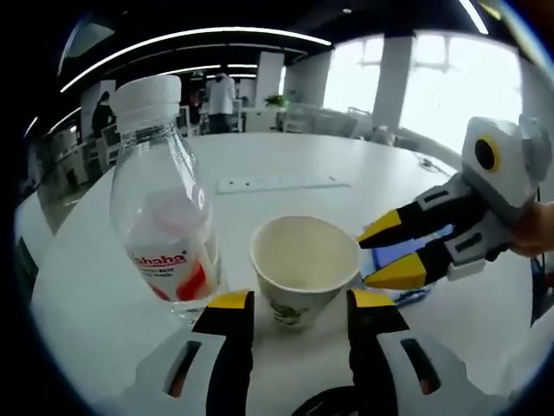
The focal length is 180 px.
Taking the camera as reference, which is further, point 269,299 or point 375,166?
point 375,166

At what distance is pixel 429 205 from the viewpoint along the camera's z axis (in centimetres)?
12.8

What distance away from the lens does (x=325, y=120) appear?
1384mm

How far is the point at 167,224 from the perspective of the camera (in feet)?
0.20

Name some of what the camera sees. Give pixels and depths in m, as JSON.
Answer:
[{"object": "empty paper cup", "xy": [305, 264], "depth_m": 0.149}]

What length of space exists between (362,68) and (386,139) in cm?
200.6

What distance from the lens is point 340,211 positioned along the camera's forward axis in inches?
12.31

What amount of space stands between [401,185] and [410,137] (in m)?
2.19

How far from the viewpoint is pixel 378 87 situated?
2208 millimetres

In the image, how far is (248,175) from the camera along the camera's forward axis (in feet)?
1.28

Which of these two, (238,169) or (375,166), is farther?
(375,166)

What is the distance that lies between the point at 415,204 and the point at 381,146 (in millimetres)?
1037

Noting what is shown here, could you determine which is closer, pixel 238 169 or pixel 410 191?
pixel 238 169

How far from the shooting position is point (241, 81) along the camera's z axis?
4.28 m

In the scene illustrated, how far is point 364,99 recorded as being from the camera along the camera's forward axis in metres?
2.68

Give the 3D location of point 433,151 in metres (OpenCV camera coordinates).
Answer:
(1.733, -0.791, 1.726)

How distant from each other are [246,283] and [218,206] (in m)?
0.15

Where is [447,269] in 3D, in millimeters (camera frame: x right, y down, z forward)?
(109, 40, 93)
